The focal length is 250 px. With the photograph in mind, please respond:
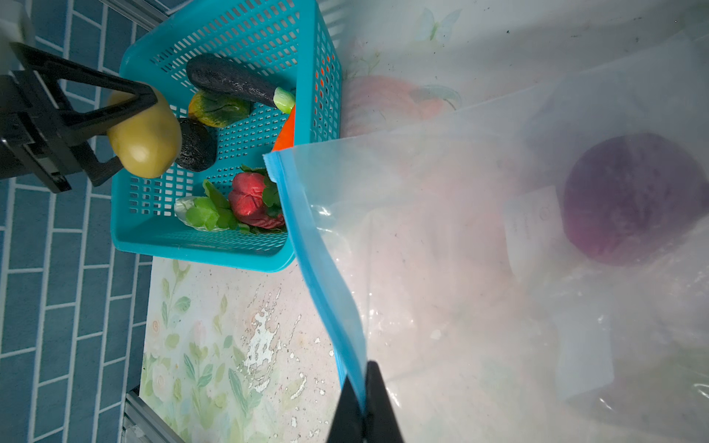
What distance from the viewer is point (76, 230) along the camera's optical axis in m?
0.449

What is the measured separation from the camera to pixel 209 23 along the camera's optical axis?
0.290 m

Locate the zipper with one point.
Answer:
(318, 268)

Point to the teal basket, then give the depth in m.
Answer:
(126, 230), 0.356 m

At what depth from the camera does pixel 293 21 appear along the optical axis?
27.3 cm

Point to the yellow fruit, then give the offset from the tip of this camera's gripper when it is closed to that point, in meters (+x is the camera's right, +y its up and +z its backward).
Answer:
(150, 141), offset (-0.193, 0.128, -0.135)

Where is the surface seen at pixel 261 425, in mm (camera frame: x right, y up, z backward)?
(-139, -253, -349)

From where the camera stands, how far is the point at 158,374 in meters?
0.486

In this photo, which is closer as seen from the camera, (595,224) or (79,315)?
(595,224)

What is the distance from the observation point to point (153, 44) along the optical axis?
1.086ft

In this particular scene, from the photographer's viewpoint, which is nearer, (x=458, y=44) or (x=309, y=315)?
(x=458, y=44)

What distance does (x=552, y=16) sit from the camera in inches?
8.29

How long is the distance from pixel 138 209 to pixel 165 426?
1.262ft

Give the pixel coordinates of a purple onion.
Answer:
(629, 199)

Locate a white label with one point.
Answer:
[533, 230]

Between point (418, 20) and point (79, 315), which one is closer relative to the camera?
point (418, 20)

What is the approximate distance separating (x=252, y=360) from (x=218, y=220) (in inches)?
8.15

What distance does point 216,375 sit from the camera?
1.315 feet

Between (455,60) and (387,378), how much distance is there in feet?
1.006

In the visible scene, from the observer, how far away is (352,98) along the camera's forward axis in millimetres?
299

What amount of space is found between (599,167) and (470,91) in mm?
121

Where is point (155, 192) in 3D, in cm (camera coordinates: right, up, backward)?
(-31.9, 5.8, -38.8)
